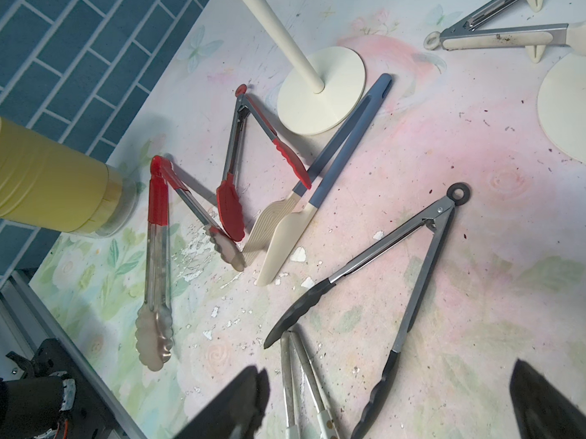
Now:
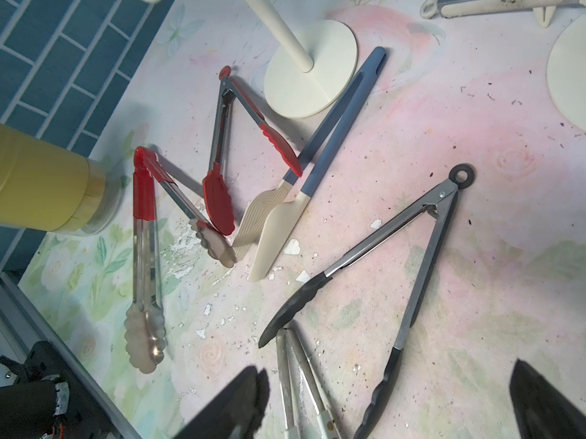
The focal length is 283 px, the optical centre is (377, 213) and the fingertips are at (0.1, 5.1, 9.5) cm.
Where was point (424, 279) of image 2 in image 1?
[421, 287]
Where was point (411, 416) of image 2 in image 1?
[406, 417]
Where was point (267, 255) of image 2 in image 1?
[274, 261]
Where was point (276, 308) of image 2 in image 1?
[281, 312]
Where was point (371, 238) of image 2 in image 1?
[373, 248]
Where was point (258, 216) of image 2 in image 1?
[268, 224]
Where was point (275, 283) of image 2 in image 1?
[281, 288]
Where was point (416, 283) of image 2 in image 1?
[414, 291]
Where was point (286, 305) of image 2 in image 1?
[292, 309]
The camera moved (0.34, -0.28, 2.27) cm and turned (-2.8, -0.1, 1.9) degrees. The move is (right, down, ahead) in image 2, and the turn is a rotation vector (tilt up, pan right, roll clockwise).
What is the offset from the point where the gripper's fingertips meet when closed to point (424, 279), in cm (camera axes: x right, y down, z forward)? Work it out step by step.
In image 1: (421, 287)
Lens distortion: small
With the camera's turn undone = (421, 287) rotated by (2.8, 0.1, -1.9) degrees = (423, 271)
Disparity in y = 271 - 279 = -8 px, too small to triangulate
Depth by eye ≈ 25.3 cm
Right of the camera ≈ 4.1 cm
Down from the camera ≈ 5.4 cm
Offset = (right, down, depth) - fingertips = (4.1, 5.4, 25.3) - (0.1, 5.1, 9.5) = (4.0, 0.3, 15.8) cm
If I closed now, would that point be between the fingertips? no
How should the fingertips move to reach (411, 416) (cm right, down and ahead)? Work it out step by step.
In image 1: (406, 417)
Lens distortion: small
With the camera's turn undone = (406, 417) rotated by (2.8, 0.1, -1.9) degrees = (412, 396)
Disparity in y = 396 - 416 = -20 px
Pixels from centre = 396 - 213 = 183 px
Depth = (focal length · move down - pixels from centre · move ahead) / disparity = (283 · (-0.28) - 183 · 2.27) / (-20) = (-79.24 - 415.41) / (-20) = -494.65 / (-20) = 24.7 cm
Right of the camera ≈ 2.9 cm
Down from the camera ≈ 16.5 cm
Offset = (right, down, depth) - fingertips = (2.9, 16.5, 24.7) - (0.1, 5.1, 9.5) = (2.8, 11.4, 15.2) cm
If I closed now, would that point be between the fingertips? no
